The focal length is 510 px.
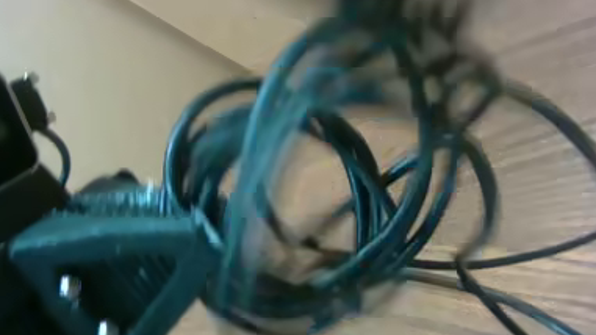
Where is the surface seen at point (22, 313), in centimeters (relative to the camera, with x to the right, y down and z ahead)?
(-9.8, 5.2, 17.0)

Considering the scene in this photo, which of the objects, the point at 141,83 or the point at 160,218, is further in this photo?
the point at 141,83

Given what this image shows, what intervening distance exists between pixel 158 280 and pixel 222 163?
4.5cm

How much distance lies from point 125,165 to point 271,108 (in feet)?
3.09

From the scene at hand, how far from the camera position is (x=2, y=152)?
0.597ft

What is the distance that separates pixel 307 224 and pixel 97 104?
0.55 meters

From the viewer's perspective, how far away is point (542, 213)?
43.0 centimetres

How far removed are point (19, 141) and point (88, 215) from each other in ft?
0.16

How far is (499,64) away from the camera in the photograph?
53.5 centimetres

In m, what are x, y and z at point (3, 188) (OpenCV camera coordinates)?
(-0.111, 0.008, 0.182)

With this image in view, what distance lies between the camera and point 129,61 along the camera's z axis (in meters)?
1.05

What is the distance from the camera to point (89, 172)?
3.191 feet

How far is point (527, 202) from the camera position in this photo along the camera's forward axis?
44.3 cm

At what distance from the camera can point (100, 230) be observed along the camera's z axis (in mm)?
154

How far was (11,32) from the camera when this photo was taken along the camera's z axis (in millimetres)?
936

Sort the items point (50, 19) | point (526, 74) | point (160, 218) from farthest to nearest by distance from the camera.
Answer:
point (50, 19) → point (526, 74) → point (160, 218)

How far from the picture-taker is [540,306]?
1.304 ft

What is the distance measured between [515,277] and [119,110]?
83.4 cm

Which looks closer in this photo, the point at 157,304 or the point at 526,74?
the point at 157,304

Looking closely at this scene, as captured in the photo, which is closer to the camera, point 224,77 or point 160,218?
point 160,218

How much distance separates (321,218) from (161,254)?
0.54 m

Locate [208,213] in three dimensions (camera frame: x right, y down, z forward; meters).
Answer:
(-0.027, 0.014, 0.148)

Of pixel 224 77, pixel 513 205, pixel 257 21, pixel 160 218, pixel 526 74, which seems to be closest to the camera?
pixel 160 218
